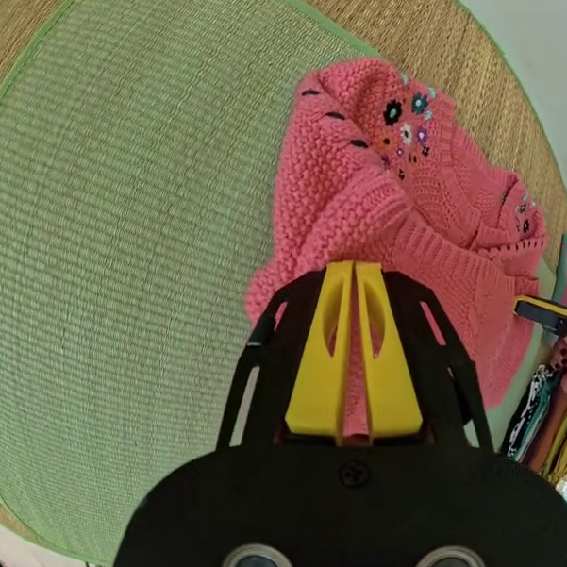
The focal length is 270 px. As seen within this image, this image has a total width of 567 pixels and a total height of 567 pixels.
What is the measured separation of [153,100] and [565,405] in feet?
3.48

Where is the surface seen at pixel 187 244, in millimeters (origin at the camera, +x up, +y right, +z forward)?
(28, -73, 196)

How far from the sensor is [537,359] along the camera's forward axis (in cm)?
54.1

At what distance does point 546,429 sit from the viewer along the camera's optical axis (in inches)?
17.55

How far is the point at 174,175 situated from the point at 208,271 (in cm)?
7.5

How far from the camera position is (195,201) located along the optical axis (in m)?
0.19

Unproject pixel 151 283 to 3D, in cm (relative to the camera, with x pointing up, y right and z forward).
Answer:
(0.0, -10.0, 19.2)

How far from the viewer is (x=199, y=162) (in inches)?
7.27

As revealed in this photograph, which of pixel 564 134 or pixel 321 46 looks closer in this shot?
pixel 321 46

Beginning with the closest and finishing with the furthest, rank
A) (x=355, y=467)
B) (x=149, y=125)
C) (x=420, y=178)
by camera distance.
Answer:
(x=355, y=467) < (x=149, y=125) < (x=420, y=178)

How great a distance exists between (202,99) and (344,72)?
0.364 ft

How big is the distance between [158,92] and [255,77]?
0.253 feet

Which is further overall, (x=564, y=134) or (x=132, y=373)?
(x=564, y=134)

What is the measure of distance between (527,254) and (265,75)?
0.46m

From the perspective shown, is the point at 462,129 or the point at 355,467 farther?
the point at 462,129

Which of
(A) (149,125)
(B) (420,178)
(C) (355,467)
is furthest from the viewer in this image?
(B) (420,178)

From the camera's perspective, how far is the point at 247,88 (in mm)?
180

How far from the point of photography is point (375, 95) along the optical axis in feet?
0.59

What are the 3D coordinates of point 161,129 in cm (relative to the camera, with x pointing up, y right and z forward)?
(10.8, -9.5, 16.9)

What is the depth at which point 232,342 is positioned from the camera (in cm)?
22.2

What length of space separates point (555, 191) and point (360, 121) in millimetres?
668

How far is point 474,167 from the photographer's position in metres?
0.27

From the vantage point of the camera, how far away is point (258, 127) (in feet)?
0.62
